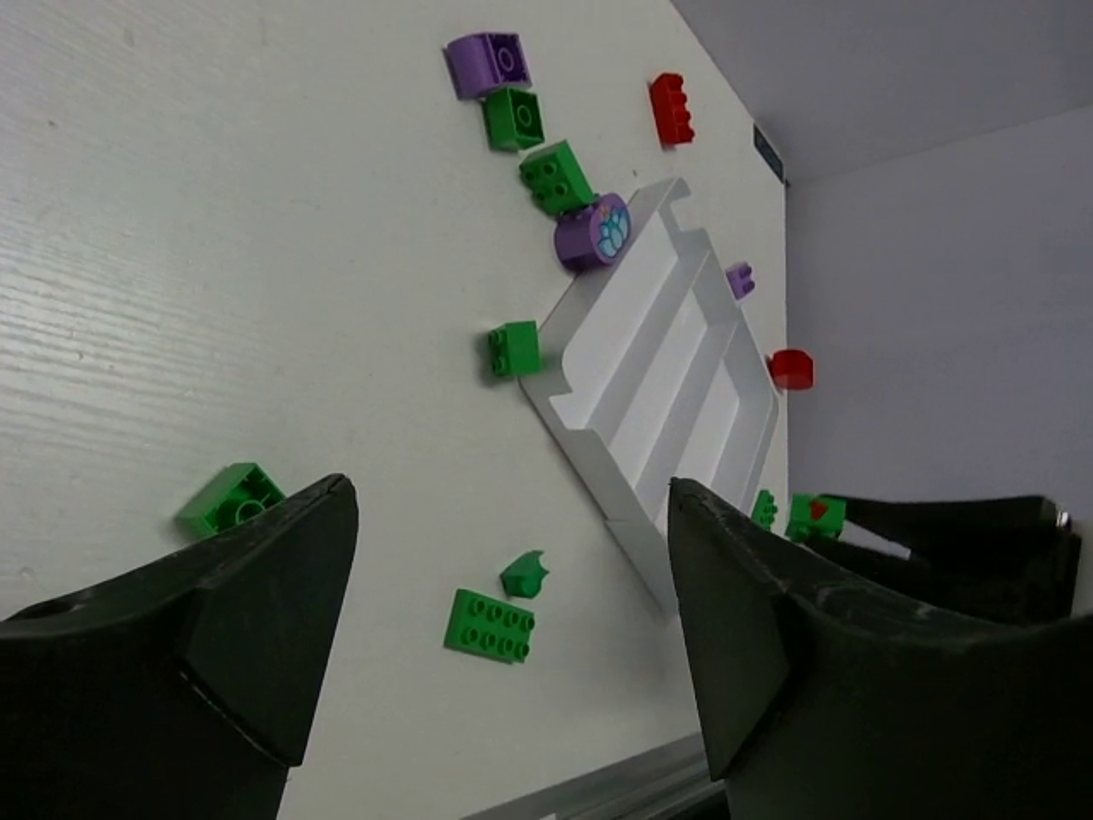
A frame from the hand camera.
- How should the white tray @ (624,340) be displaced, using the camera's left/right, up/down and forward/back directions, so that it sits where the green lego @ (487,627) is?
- left: 3.9 inches, down: 7.3 inches, back: 5.9 inches
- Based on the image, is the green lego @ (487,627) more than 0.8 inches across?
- yes
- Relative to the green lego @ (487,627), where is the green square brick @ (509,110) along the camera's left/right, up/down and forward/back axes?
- right: 0.5 inches, up: 12.4 inches, forward: 1.0 inches
